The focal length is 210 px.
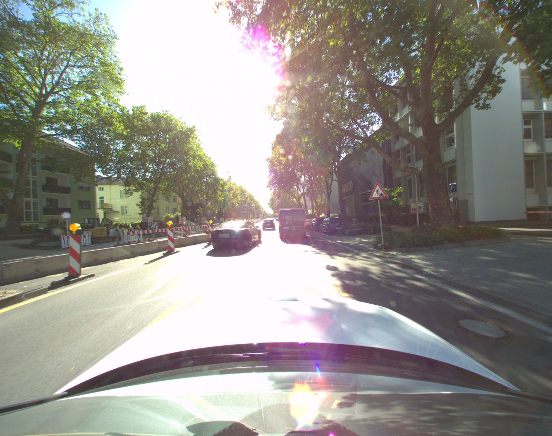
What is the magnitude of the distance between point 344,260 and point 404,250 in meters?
2.89

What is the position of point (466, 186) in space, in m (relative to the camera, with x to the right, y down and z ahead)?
(15.63, -2.47, 17.26)

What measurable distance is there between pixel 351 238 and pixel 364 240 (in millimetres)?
1216

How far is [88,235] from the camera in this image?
17.7m

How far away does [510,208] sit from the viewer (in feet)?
55.0

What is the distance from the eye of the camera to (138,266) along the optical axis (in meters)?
6.99

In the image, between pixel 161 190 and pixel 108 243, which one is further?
pixel 161 190

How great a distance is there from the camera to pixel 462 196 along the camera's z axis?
17.4 meters

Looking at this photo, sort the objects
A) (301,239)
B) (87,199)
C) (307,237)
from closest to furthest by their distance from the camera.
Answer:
(301,239) < (307,237) < (87,199)

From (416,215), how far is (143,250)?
1940 centimetres

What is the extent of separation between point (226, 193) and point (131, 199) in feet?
72.9

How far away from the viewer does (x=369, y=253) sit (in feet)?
28.0

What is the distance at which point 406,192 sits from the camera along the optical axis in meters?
24.7

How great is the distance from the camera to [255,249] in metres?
10.1

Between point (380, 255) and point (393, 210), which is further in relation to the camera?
point (393, 210)

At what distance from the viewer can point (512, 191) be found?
55.1ft

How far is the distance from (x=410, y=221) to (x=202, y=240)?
17.0m

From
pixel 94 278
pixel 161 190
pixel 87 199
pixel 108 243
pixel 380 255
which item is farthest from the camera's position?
pixel 161 190

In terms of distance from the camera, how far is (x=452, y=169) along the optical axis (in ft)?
69.4

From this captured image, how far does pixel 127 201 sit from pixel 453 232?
53.9 m

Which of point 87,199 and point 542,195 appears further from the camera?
point 87,199

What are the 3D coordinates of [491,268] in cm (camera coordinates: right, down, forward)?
(550, 132, 537)

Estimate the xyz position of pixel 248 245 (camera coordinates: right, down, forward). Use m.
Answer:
(-1.56, 1.41, 10.25)
